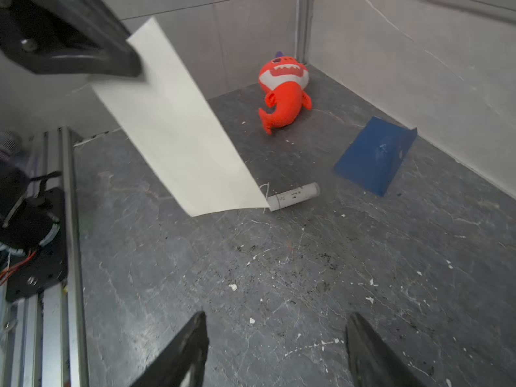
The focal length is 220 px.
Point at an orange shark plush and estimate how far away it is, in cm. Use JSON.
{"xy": [283, 91], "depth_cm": 51.8}
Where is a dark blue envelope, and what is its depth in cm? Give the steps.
Pixel: (375, 156)
Opposite edges: (354, 139), (400, 164)
Size in the image = sqrt((400 - 354)**2 + (164 - 139)**2) = 52 px
Actual size ~ 11.1 cm
Distance = focal length * actual size / size in the image = 220 * 11.1 / 52 = 47.0 cm
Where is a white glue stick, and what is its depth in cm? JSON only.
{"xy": [293, 196], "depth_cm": 39.0}
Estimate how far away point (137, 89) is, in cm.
14.3
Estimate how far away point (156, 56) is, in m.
0.12
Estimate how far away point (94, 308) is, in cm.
31.2
